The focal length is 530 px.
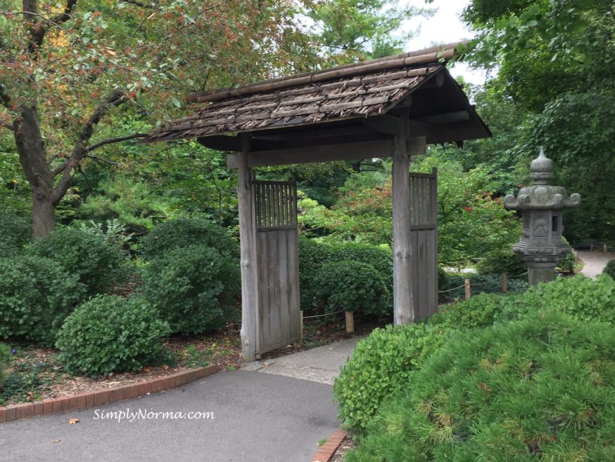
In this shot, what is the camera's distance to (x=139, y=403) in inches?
223

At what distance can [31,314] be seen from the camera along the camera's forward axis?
7.14m

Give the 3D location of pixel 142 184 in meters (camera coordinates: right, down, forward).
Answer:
(-4.20, -1.17, 13.62)

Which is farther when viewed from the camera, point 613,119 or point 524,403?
point 613,119

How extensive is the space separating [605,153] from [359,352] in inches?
366

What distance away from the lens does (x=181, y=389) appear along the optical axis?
6156 millimetres

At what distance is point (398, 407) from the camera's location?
320cm

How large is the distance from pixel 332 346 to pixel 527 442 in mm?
5776

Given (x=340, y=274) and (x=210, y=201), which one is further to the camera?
(x=210, y=201)

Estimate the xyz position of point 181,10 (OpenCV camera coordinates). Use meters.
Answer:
(-1.80, -3.16, 7.73)

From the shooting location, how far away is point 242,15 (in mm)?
8757

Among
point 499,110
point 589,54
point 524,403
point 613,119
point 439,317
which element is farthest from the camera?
point 499,110

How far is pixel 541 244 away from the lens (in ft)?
26.6

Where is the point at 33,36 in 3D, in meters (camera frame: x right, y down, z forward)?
(-4.60, -3.26, 9.14)

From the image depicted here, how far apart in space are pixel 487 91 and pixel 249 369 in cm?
1602

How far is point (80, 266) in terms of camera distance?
8.27 meters

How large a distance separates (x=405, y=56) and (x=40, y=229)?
24.6 feet

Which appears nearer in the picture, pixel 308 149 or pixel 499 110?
pixel 308 149

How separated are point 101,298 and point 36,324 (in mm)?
1019

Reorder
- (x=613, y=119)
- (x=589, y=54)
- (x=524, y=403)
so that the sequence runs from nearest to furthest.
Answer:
(x=524, y=403) → (x=589, y=54) → (x=613, y=119)

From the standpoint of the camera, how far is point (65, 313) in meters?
7.19

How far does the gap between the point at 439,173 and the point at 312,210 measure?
388 cm

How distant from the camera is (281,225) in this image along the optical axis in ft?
25.2
